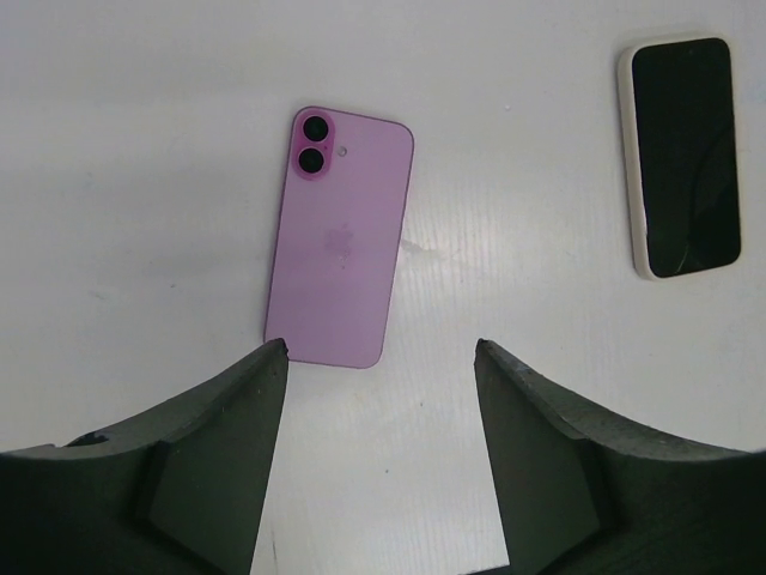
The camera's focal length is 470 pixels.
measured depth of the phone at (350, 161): 0.269 m
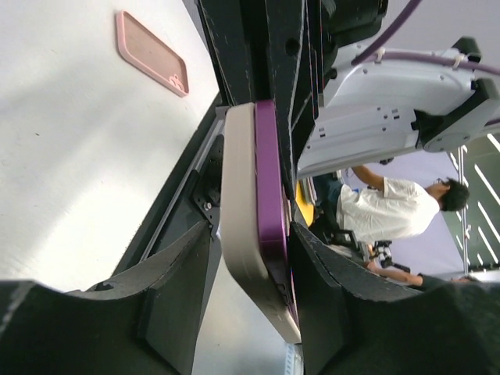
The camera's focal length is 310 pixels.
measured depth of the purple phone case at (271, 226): 0.099 m
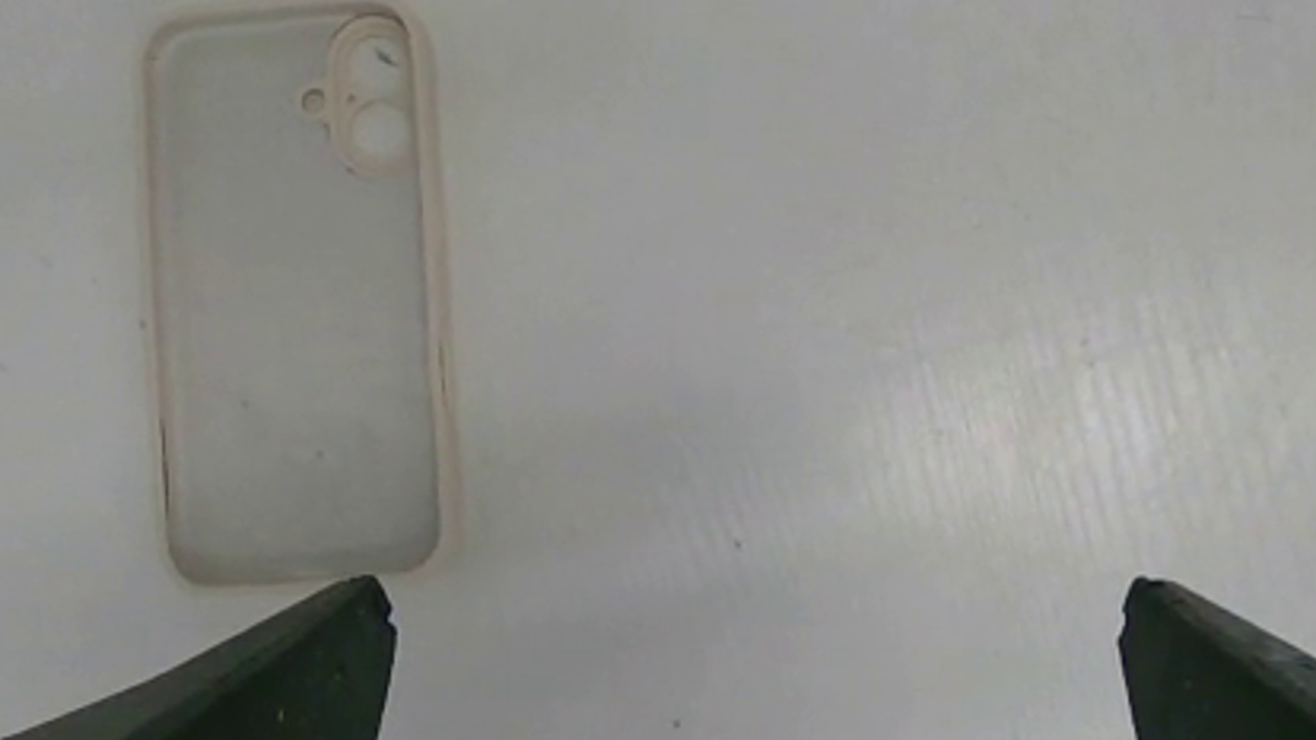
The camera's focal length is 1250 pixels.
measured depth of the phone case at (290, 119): 0.320 m
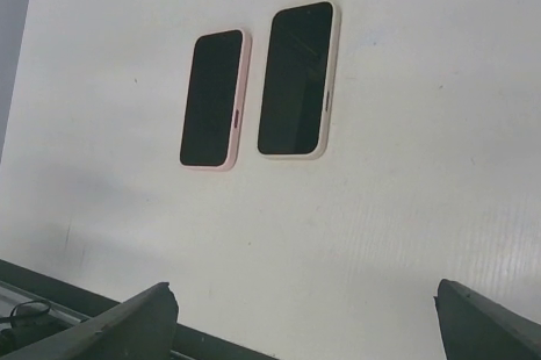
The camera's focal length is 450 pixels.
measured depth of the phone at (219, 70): 0.482 m
